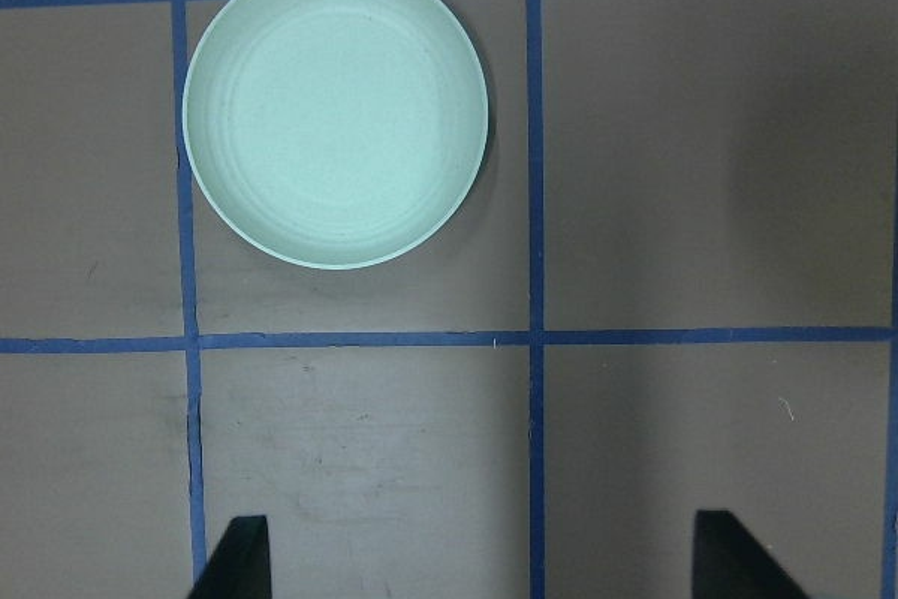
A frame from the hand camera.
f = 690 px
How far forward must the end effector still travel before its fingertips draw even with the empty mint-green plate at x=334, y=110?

Around 33 cm forward.

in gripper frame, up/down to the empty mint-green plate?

Estimate: 14 cm up.

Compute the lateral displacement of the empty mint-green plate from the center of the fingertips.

7 cm to the left.

